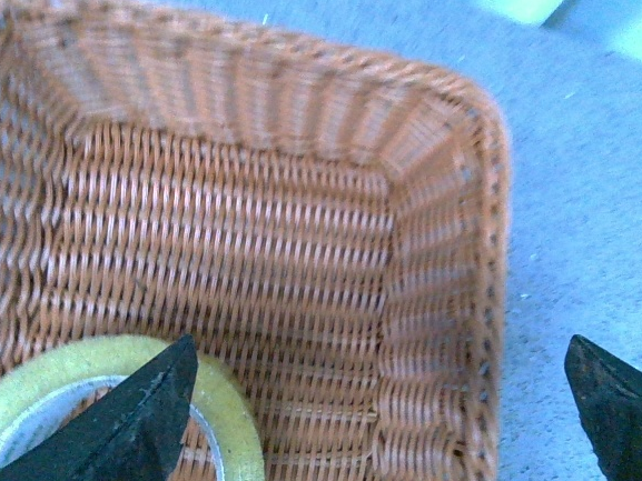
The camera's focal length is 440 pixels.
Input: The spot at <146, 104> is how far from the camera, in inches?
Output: About 9.0in
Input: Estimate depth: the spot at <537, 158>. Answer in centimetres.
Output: About 29.8cm
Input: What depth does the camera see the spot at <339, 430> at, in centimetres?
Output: About 21.8cm
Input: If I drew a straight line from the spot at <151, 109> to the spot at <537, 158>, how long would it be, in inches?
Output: About 9.6in
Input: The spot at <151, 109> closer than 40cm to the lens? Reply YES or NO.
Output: YES
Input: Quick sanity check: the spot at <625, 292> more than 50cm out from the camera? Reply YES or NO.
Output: NO
